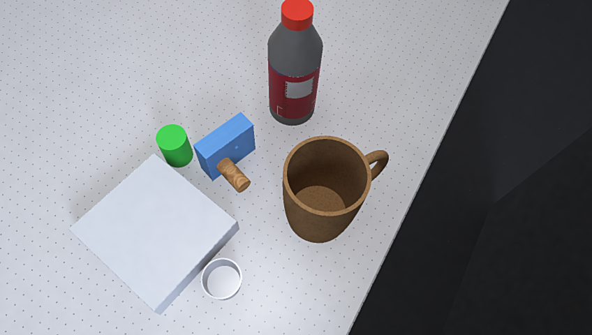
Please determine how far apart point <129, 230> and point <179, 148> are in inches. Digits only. 3.8
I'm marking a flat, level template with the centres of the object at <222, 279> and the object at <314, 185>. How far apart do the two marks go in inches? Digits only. 4.8
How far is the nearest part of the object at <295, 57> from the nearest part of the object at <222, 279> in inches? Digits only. 7.0
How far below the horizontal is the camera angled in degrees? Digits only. 63
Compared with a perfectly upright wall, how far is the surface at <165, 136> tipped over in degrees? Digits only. 90
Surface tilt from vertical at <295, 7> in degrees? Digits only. 90
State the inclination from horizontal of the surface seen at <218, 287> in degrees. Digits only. 0
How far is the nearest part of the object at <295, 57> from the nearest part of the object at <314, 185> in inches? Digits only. 3.0
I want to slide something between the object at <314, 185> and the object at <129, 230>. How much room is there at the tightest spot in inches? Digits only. 1.9
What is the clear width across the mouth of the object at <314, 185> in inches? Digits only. 2.8
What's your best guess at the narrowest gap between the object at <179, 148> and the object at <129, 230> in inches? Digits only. 0.2
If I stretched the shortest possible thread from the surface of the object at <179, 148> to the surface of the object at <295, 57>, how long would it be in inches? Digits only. 4.1
